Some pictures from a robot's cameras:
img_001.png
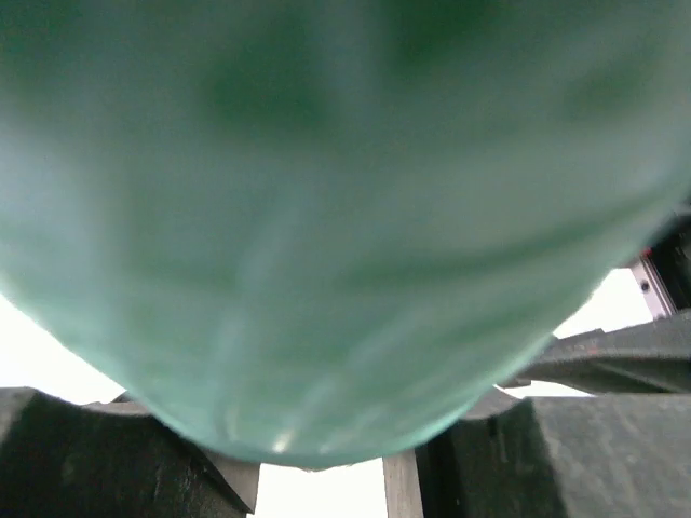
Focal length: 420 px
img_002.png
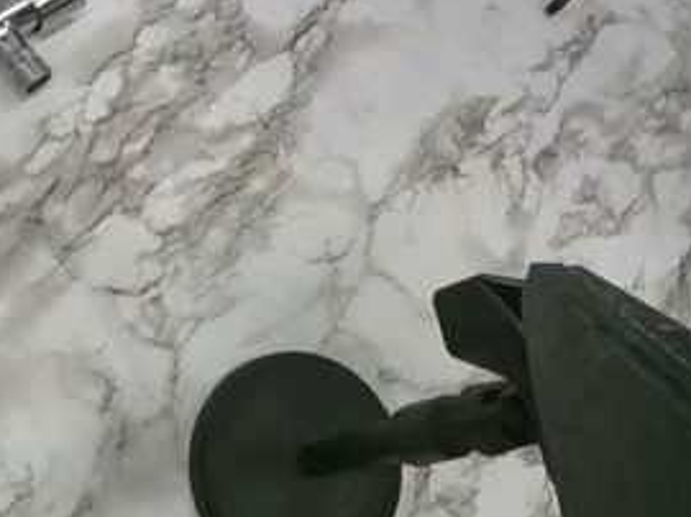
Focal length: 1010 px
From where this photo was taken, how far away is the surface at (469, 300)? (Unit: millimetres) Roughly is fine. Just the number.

307

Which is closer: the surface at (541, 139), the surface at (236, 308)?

surface at (236, 308)

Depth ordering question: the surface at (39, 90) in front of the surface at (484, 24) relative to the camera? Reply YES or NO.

YES

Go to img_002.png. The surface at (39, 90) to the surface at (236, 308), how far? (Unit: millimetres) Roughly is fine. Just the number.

149

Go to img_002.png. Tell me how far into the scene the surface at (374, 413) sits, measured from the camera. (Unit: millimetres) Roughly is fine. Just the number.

516

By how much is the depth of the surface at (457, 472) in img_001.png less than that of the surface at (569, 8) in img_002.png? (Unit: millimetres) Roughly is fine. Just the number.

668

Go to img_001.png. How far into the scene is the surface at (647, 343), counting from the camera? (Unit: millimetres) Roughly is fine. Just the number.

164

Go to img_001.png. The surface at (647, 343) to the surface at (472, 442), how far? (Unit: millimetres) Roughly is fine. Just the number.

172

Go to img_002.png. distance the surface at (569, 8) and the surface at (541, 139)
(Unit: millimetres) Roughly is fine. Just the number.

114

